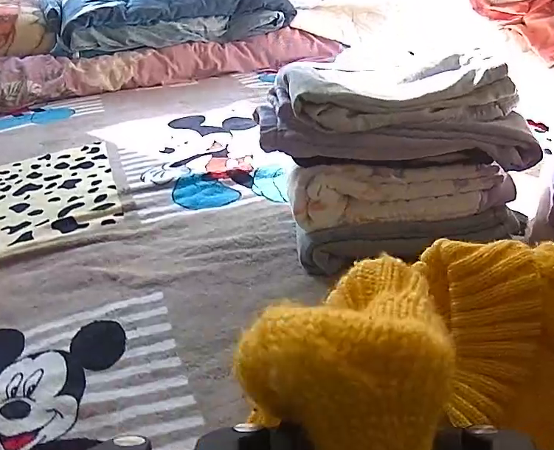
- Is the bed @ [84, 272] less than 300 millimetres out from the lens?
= No
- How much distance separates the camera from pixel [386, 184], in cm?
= 53.3
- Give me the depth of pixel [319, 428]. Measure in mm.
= 109
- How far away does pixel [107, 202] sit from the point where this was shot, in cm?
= 69.6
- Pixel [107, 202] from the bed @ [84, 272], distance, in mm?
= 159
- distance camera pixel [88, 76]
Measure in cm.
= 111.2
